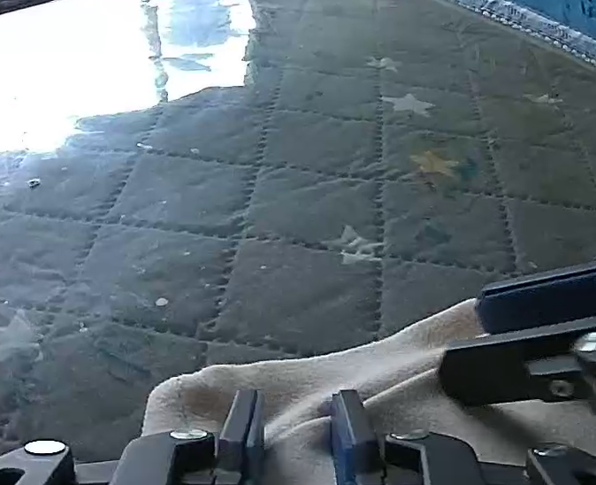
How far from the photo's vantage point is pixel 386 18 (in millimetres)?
448

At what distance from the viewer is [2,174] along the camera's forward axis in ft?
0.892

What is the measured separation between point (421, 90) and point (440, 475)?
28.9cm

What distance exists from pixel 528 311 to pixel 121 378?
0.124 metres

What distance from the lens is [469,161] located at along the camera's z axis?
11.94 inches

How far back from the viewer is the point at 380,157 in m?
0.298

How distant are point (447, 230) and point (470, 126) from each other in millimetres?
95

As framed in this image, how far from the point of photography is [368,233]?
25.5 centimetres

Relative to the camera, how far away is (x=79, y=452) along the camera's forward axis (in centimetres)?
17.0

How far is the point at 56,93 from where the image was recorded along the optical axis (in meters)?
0.334

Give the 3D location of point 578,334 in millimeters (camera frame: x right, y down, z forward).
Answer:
(67, 22, 146)

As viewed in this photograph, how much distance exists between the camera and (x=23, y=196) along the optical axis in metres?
0.261

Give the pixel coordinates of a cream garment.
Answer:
(334,377)

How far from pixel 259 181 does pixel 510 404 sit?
144 millimetres

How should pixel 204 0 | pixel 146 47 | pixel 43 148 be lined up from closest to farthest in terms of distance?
pixel 43 148 < pixel 146 47 < pixel 204 0

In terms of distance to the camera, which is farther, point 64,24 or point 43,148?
point 64,24

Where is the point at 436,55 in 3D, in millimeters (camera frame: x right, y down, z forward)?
(88, -119, 401)

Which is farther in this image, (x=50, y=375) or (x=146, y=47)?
(x=146, y=47)
